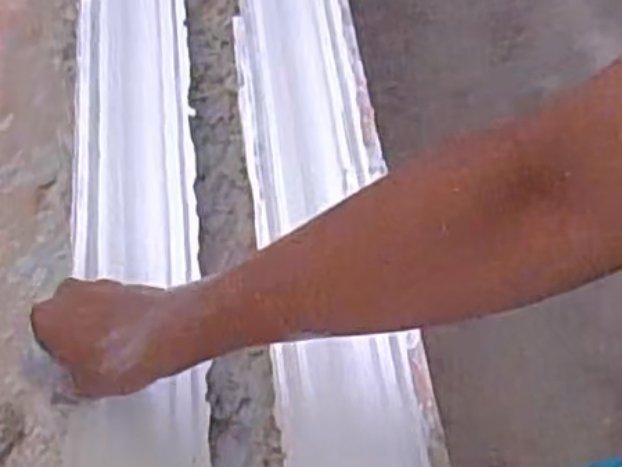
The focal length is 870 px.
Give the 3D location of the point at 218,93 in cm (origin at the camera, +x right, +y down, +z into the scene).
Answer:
(-9.2, -13.7, 85.0)

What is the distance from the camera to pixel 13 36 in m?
0.904

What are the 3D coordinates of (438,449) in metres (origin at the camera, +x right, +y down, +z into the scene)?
(0.093, 0.161, 0.666)

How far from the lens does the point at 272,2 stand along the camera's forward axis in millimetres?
875

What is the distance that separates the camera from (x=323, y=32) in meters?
0.858

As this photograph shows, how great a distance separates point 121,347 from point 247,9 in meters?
0.459

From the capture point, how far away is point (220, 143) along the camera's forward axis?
824 millimetres

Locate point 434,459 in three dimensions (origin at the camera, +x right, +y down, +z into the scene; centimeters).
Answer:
(8.9, 16.6, 65.8)

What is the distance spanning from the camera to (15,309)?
2.390 feet

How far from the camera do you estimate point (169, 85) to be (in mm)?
810

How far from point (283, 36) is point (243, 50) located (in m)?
0.045

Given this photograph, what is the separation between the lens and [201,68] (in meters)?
0.870

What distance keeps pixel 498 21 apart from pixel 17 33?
1292mm

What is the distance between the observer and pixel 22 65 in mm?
881

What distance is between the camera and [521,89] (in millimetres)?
1872

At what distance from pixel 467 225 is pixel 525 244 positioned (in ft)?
0.095
